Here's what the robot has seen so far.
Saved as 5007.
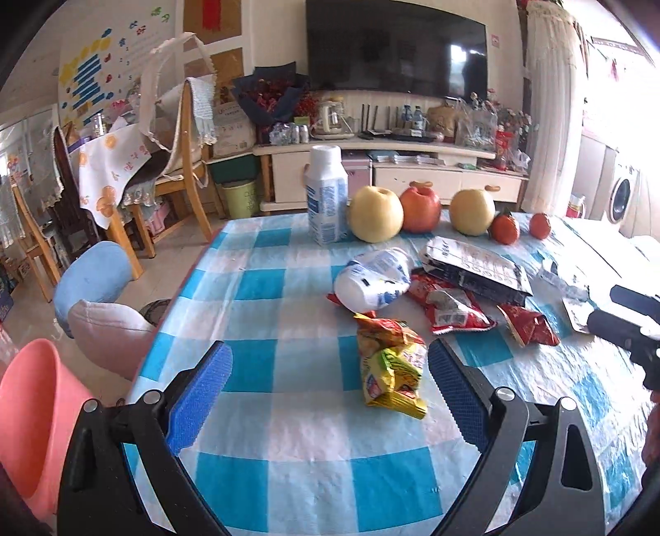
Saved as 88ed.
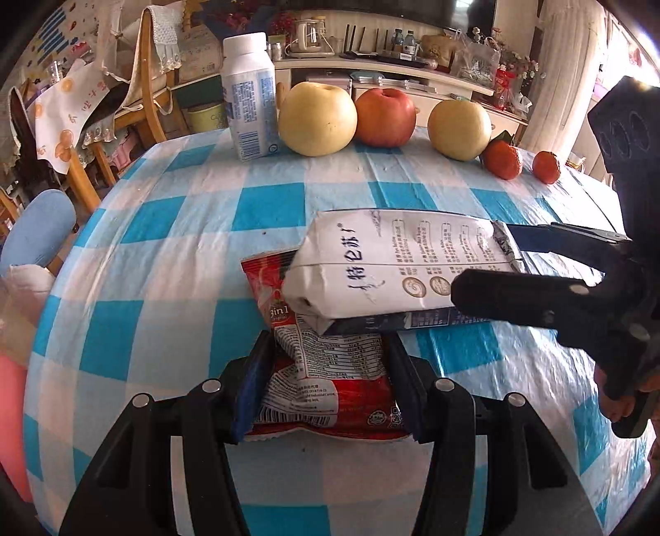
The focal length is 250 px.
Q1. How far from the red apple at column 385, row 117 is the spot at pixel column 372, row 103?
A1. approx. 21 millimetres

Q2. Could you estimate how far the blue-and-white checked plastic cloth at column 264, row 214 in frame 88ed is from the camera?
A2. approx. 186 millimetres

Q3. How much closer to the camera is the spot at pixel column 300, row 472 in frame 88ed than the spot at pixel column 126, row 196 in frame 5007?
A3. 871 millimetres

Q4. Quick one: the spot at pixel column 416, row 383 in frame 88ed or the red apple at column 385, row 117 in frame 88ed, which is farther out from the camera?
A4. the red apple at column 385, row 117 in frame 88ed

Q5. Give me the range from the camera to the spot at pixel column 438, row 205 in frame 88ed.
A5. approx. 203 millimetres

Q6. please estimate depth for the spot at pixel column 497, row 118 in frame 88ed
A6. approx. 1081 millimetres

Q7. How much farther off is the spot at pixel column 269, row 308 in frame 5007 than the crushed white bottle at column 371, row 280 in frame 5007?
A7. approx. 44 millimetres

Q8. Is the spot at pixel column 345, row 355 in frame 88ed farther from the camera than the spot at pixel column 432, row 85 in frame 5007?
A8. no

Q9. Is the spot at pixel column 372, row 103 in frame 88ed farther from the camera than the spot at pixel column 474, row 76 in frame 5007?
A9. no

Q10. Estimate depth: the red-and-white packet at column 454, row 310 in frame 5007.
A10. approx. 208 millimetres

